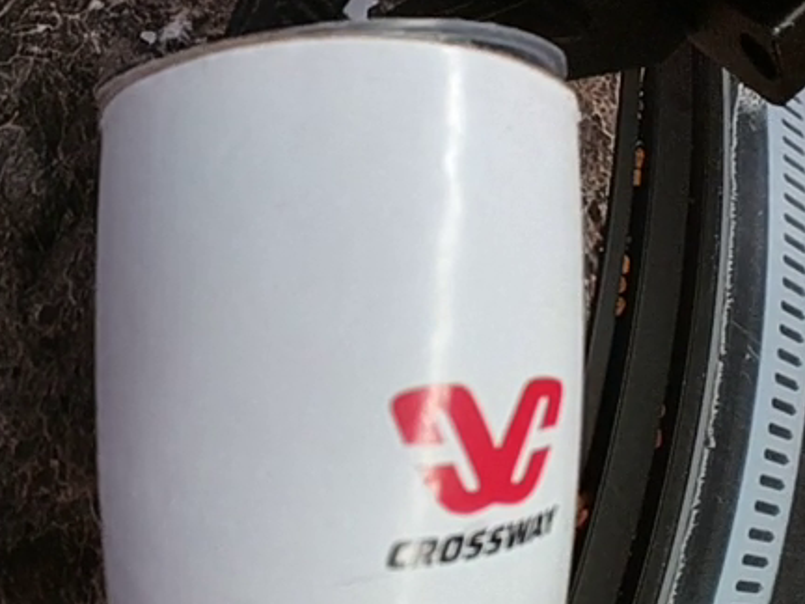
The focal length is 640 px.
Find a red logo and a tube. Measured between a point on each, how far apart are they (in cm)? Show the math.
Red logo: pixel (477, 446), depth ~ 5.4 cm
Tube: pixel (332, 343), depth ~ 5.2 cm
Gap in the image plane ~ 1.6 cm
Depth gap = 5.4 - 5.2 = 0.2 cm
Straight-line distance = sqrt(gap in the image plane**2 + depth gap**2) = sqrt(1.6**2 + 0.2**2) = 1.6 cm
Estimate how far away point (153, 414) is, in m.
0.06
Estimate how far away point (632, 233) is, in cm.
22.3
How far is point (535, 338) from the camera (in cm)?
5.8
